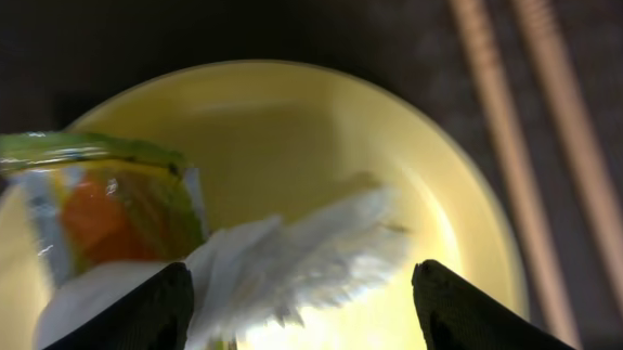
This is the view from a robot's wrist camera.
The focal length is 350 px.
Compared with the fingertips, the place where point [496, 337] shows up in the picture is lower.
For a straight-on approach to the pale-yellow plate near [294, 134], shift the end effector 0.2 cm left and 2.2 cm up.
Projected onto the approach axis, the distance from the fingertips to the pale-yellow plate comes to 4.9 cm.
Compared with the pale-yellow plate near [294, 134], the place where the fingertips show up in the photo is lower.
